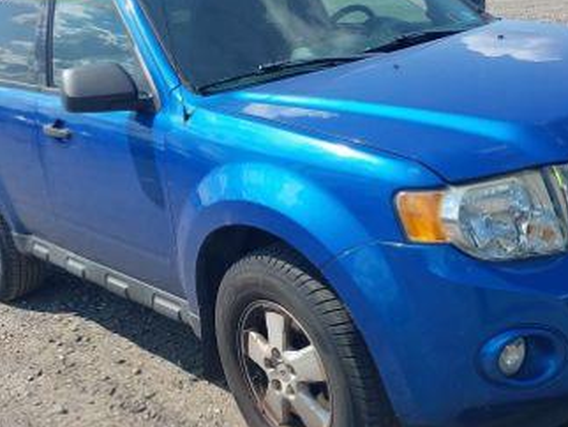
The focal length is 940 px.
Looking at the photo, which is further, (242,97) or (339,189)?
(242,97)

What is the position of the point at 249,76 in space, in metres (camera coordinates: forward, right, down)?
(3.77, -0.14, -0.55)

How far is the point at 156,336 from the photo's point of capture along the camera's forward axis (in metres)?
5.14

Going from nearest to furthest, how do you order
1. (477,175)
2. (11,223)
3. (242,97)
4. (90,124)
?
1. (477,175)
2. (242,97)
3. (90,124)
4. (11,223)

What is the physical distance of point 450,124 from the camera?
2972mm

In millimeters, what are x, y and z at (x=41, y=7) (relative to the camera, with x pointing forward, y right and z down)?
(4686, -1236, -1048)

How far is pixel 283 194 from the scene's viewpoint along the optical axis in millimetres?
3139

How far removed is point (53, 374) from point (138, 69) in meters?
1.82

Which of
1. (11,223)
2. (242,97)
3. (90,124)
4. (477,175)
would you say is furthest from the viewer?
(11,223)

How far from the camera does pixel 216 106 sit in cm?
352

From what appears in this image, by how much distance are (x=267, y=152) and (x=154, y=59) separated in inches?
34.8

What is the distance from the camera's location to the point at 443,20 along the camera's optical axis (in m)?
4.38

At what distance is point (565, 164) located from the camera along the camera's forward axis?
285 centimetres

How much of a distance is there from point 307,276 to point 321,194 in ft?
1.00

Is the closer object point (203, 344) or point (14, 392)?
point (203, 344)

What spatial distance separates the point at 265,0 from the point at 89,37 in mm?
843

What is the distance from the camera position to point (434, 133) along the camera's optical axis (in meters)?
2.95

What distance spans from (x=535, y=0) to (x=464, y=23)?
16696 millimetres

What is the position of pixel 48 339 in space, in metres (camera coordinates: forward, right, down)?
(5.29, -1.34, 0.72)

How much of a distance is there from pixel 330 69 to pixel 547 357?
56.5 inches

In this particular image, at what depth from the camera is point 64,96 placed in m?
3.68

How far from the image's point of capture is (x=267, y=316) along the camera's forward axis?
135 inches

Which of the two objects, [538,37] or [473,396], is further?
[538,37]
